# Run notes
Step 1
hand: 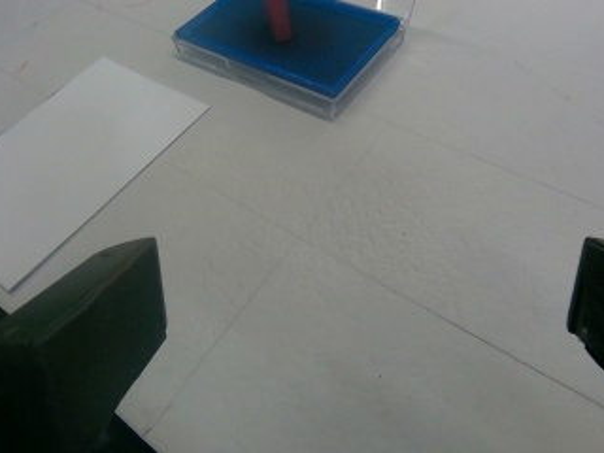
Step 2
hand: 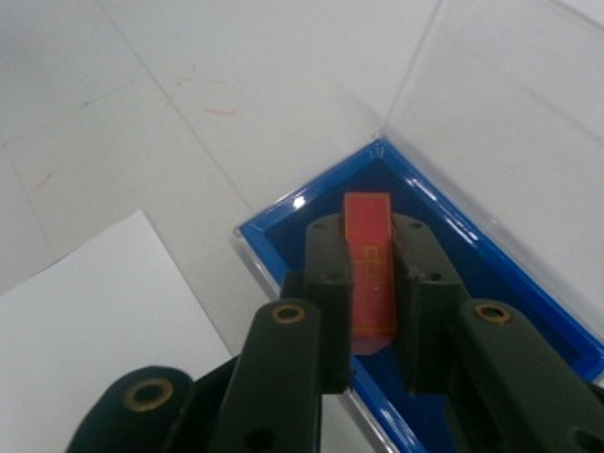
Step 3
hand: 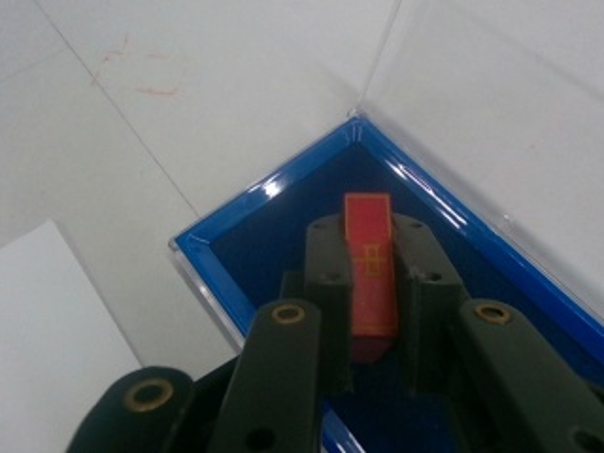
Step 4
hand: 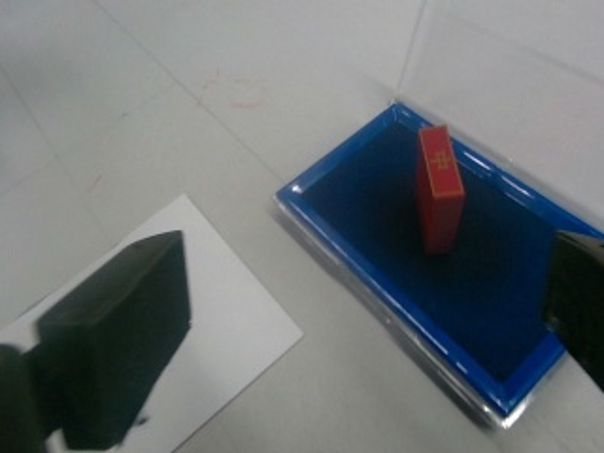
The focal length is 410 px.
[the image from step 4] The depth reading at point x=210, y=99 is 0.271 m.
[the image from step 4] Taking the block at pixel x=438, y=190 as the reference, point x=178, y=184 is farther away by 0.104 m.
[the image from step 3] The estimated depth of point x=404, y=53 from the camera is 0.192 m.
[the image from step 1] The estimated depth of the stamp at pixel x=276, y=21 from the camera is 0.260 m.
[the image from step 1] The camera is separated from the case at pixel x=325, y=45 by 0.261 m.
